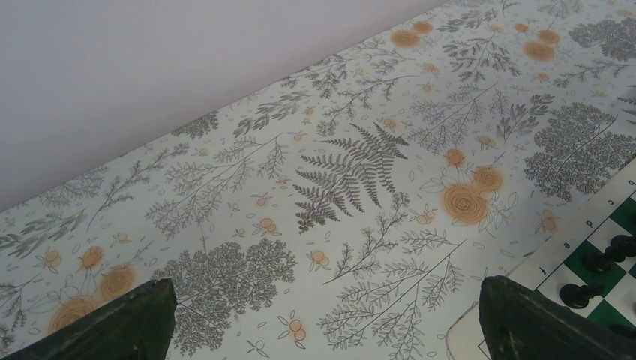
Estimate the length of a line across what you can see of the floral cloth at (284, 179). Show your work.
Actual size ≈ 55.9 cm
Opposite edges: (73, 179), (606, 179)
Size in pixels = 606 - 73 = 533 px
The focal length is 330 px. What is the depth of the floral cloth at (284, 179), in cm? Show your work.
Depth = focal length × actual size / size in pixels = 330 × 55.9 / 533 = 34.6 cm
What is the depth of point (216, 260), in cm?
29.4
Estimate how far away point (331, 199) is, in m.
0.325
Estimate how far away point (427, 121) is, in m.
0.376
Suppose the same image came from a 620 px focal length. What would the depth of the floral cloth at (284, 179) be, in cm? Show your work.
Depth = focal length × actual size / size in pixels = 620 × 55.9 / 533 = 65.0 cm
